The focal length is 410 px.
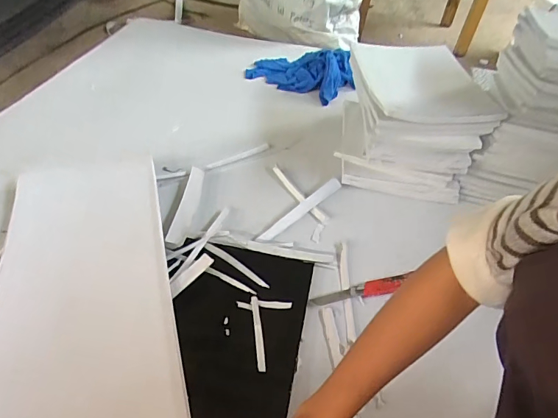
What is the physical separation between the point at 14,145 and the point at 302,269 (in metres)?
0.634

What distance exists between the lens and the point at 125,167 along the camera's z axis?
28.67 inches

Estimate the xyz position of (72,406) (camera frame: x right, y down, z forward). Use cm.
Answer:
(-22.3, 21.4, 44.5)

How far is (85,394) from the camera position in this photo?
0.455 metres

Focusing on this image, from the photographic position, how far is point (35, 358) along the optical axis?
0.484m

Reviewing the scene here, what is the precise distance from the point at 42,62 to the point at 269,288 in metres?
1.045

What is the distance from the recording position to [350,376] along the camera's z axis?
1.257 ft

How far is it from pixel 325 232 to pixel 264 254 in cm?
12.3

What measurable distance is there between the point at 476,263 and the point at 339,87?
2.732ft

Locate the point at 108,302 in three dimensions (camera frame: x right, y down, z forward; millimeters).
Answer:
(-224, 123, 540)

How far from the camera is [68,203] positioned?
2.184 ft

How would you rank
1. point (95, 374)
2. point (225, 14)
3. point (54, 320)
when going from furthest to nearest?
point (225, 14) > point (54, 320) > point (95, 374)

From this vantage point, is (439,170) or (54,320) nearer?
(54,320)

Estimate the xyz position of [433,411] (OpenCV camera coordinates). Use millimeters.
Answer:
(194, 253, 515)

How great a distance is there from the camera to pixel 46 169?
30.26 inches

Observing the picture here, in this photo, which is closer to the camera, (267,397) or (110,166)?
(267,397)

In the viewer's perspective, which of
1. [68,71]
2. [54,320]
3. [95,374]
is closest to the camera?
[95,374]

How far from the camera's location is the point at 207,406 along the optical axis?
1.781ft

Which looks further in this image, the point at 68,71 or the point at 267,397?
the point at 68,71

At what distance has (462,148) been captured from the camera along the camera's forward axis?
0.722 m

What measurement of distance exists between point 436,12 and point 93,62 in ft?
5.611

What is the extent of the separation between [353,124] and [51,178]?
0.614 meters

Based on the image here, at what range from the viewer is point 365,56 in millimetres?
847
